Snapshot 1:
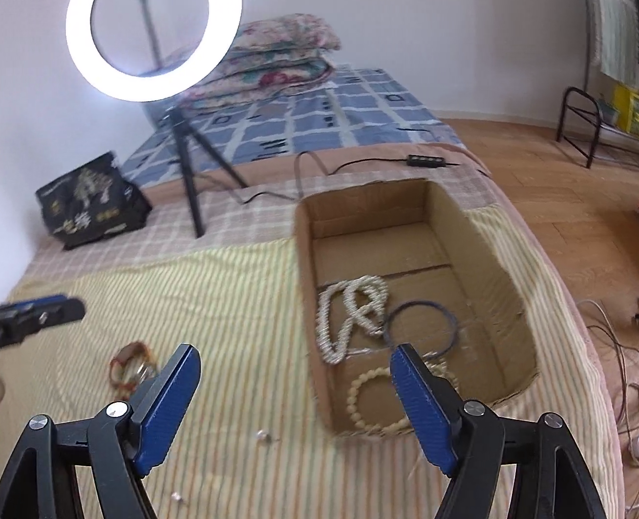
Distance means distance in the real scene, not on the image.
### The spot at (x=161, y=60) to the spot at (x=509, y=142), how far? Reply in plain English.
Going straight from the spot at (x=161, y=60) to the spot at (x=509, y=142) covers 61.9 inches.

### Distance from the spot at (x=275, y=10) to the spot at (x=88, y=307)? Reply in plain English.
The vector from the spot at (x=88, y=307) to the spot at (x=275, y=10) has a length of 59.7 inches.

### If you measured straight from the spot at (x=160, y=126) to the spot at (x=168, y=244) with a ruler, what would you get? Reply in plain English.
As the crow flies, the spot at (x=160, y=126) to the spot at (x=168, y=244) is 37.0 inches.

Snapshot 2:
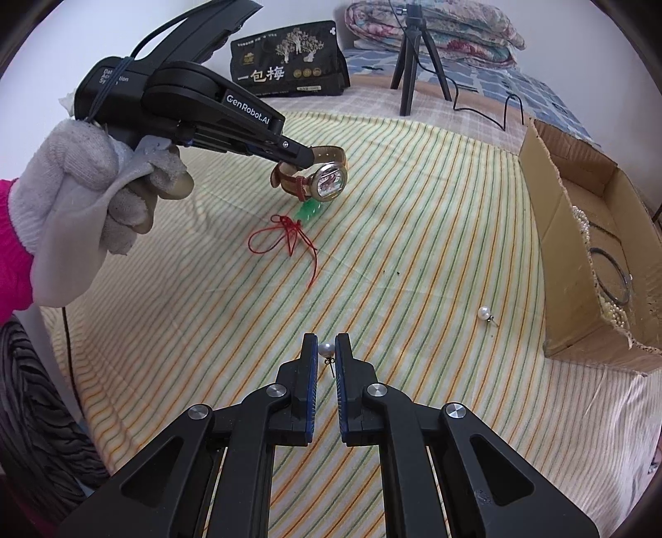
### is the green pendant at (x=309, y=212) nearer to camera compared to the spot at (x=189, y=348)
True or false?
False

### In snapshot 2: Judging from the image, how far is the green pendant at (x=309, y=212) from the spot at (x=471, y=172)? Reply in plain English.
As the crow flies, the green pendant at (x=309, y=212) to the spot at (x=471, y=172) is 6.7 inches.

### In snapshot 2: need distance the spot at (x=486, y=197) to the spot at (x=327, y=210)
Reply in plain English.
The straight-line distance between the spot at (x=486, y=197) and the spot at (x=327, y=210) is 5.8 inches.

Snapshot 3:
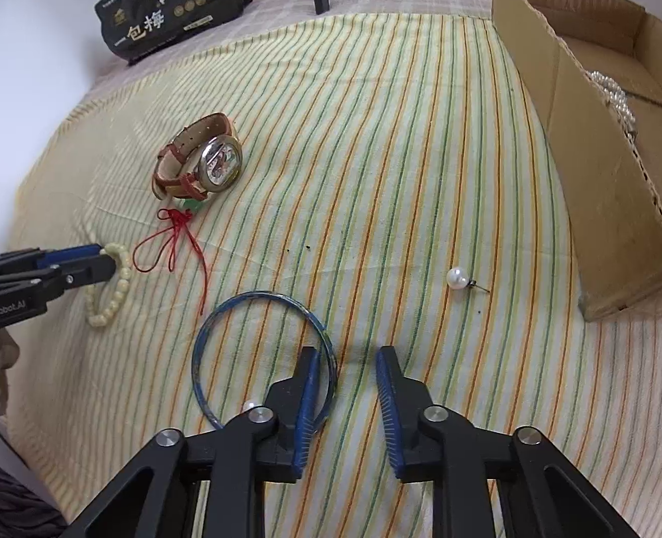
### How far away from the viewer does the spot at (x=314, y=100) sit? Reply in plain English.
The depth of the spot at (x=314, y=100) is 6.9 inches.

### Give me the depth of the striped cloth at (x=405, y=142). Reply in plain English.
The depth of the striped cloth at (x=405, y=142) is 5.7 inches.

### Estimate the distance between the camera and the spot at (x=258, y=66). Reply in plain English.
The distance from the camera to the spot at (x=258, y=66) is 8.2 inches.

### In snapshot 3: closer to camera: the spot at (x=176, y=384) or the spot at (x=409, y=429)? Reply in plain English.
Between the spot at (x=409, y=429) and the spot at (x=176, y=384), the nearer to the camera turns out to be the spot at (x=409, y=429).

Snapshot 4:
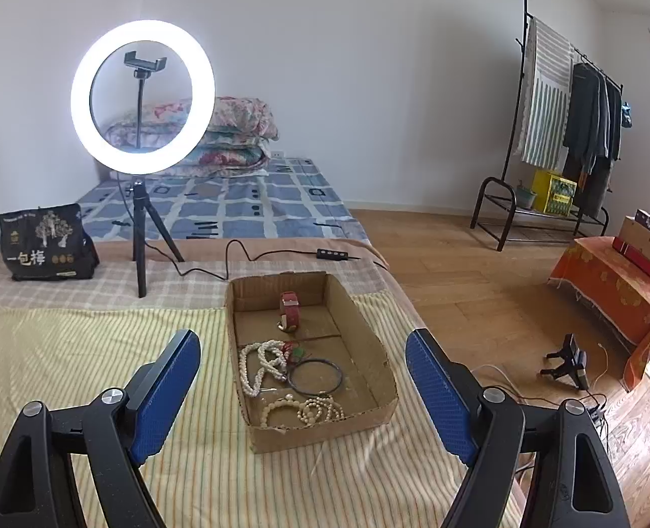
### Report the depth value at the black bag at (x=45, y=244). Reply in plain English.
From the lens, the black bag at (x=45, y=244) is about 16.8 inches away.

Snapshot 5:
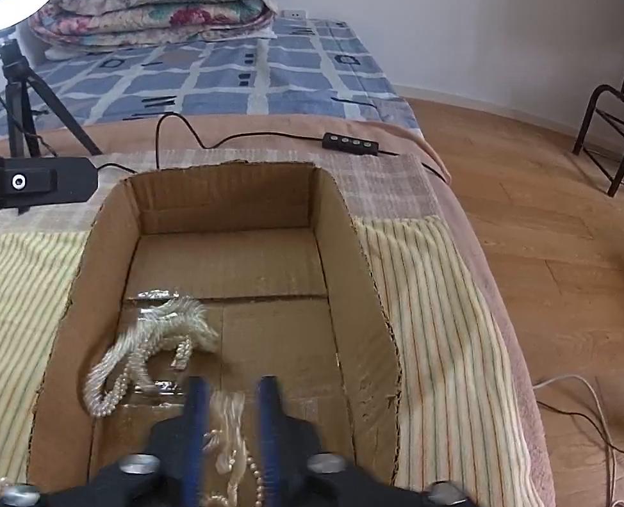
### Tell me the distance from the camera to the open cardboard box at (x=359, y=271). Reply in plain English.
The estimated depth of the open cardboard box at (x=359, y=271) from the camera is 9.4 inches.

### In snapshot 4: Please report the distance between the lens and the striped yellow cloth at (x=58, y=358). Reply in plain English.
Along the camera's viewing axis, the striped yellow cloth at (x=58, y=358) is 12.3 inches out.

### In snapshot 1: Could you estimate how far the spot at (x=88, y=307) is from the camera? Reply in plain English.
The distance from the camera to the spot at (x=88, y=307) is 13.5 inches.

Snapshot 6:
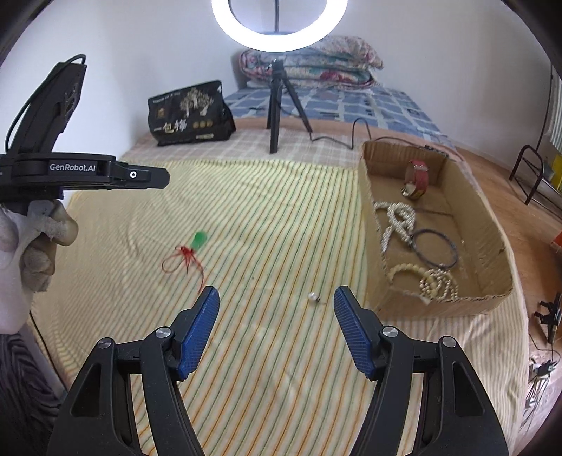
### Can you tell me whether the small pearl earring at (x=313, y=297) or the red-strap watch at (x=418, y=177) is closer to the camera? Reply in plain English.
Comparing how far the small pearl earring at (x=313, y=297) and the red-strap watch at (x=418, y=177) are from the camera, the nearer is the small pearl earring.

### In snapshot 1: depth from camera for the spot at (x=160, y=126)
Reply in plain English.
The spot at (x=160, y=126) has a depth from the camera of 41.5 inches.

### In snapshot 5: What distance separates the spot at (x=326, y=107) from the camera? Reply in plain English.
The camera's distance to the spot at (x=326, y=107) comes out to 24.0 inches.

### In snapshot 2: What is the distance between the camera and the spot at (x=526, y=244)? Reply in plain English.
The z-distance from the camera to the spot at (x=526, y=244) is 6.4 inches.

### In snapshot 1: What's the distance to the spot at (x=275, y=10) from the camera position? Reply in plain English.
The spot at (x=275, y=10) appears at a camera distance of 43.2 inches.

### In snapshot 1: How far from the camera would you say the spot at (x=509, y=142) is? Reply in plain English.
Looking through the camera, the spot at (x=509, y=142) is about 49.3 inches away.

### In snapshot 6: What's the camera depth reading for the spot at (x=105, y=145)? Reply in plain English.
The spot at (x=105, y=145) has a depth from the camera of 17.6 inches.

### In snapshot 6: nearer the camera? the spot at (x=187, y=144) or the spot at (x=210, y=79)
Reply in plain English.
Measured from the camera, the closer of the spot at (x=187, y=144) and the spot at (x=210, y=79) is the spot at (x=187, y=144).

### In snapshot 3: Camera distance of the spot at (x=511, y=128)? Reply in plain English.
The distance from the camera to the spot at (x=511, y=128) is 5.2 inches.

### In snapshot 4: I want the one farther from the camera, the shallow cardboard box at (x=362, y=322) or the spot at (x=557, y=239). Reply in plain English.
From the camera's viewpoint, the farther of the shallow cardboard box at (x=362, y=322) and the spot at (x=557, y=239) is the spot at (x=557, y=239).

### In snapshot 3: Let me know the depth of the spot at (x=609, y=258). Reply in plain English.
From the lens, the spot at (x=609, y=258) is about 3.0 inches away.

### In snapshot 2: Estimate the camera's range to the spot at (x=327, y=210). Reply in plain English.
The spot at (x=327, y=210) has a depth from the camera of 8.2 inches.

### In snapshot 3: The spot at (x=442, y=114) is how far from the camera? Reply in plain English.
The distance between the lens and the spot at (x=442, y=114) is 5.7 inches.

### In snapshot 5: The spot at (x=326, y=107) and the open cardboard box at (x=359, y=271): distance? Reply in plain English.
The actual distance between the spot at (x=326, y=107) and the open cardboard box at (x=359, y=271) is close to 17.5 inches.

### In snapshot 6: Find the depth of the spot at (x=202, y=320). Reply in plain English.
Seen from the camera, the spot at (x=202, y=320) lies at a depth of 3.5 inches.

